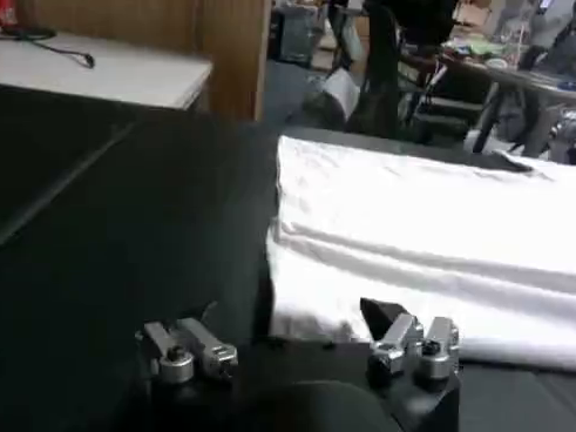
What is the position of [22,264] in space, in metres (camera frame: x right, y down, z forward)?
(-0.181, 0.033, 0.255)

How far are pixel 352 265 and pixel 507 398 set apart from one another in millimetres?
123

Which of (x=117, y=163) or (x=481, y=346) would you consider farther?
(x=117, y=163)

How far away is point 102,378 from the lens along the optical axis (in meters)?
0.196

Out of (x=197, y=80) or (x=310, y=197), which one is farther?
(x=197, y=80)

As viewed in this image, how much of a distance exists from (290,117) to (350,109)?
55.4 centimetres

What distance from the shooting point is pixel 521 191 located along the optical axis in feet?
1.619

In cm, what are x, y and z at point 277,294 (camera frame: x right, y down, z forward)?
(-0.7, 5.0, 25.0)

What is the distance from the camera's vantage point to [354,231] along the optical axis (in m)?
0.347

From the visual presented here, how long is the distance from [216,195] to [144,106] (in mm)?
295

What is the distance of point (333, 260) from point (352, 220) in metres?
0.083

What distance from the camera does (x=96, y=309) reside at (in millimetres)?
234

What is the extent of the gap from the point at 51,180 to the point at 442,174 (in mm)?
450

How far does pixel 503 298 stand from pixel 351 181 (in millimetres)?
208

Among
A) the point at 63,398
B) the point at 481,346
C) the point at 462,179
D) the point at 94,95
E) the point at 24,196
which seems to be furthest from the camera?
the point at 94,95

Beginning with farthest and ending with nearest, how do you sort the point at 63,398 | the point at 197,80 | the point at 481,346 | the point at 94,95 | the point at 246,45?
1. the point at 246,45
2. the point at 197,80
3. the point at 94,95
4. the point at 481,346
5. the point at 63,398

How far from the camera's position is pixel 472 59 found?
82.28 inches

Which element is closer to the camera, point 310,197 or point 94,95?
point 310,197

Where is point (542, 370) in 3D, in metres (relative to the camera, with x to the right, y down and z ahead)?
(0.159, 0.097, 0.247)

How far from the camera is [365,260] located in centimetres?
29.5

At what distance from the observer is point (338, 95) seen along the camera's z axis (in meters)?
3.451

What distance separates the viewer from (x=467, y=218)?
0.408 meters

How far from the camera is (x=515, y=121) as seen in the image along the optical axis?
303.9cm
